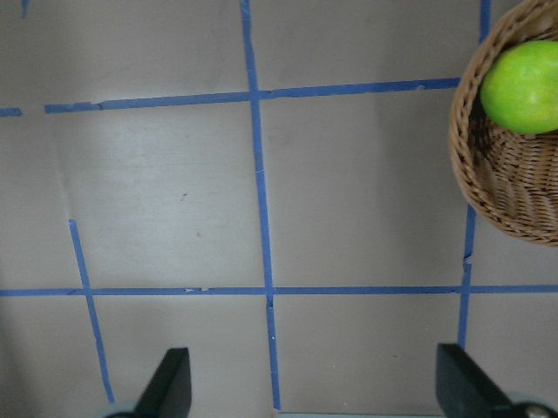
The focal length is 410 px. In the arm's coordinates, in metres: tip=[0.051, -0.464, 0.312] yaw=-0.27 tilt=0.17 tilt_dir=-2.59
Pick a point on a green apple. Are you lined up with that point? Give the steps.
Green apple: at (527, 86)
Spot straight below the gripper: (322, 195)
Offset right in the picture: about 0.172 m
Offset up in the picture: about 0.109 m
Picture right, in the arm's axes = (cos(yaw), sin(yaw)) = (cos(-0.27), sin(-0.27)) = (0.964, -0.267)
Picture up, in the arm's axes = (-sin(yaw), cos(yaw)) = (0.267, 0.964)
Move = offset right * picture right + offset up * picture up = 0.172 * (0.964, -0.267) + 0.109 * (0.267, 0.964) = (0.195, 0.059) m
Goal = tip + move = (0.051, -0.464) + (0.195, 0.059) = (0.246, -0.405) m
Distance to move = sqrt(0.195^2 + 0.059^2) = 0.204 m
Lined up (within 0.02 m)? 0.204 >= 0.02, so no
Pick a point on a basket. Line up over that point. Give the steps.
Basket: at (513, 192)
Spot straight below the gripper: (322, 195)
Offset right in the picture: about 0.197 m
Offset up in the picture: about 0.007 m
Picture right, in the arm's axes = (cos(yaw), sin(yaw)) = (cos(-0.27), sin(-0.27)) = (0.964, -0.267)
Picture up, in the arm's axes = (-sin(yaw), cos(yaw)) = (0.267, 0.964)
Move = offset right * picture right + offset up * picture up = 0.197 * (0.964, -0.267) + 0.007 * (0.267, 0.964) = (0.192, -0.046) m
Goal = tip + move = (0.051, -0.464) + (0.192, -0.046) = (0.243, -0.510) m
Distance to move = sqrt(0.192^2 + (-0.046)^2) = 0.197 m
Already lined up (within 0.02 m)? 0.197 >= 0.02, so no
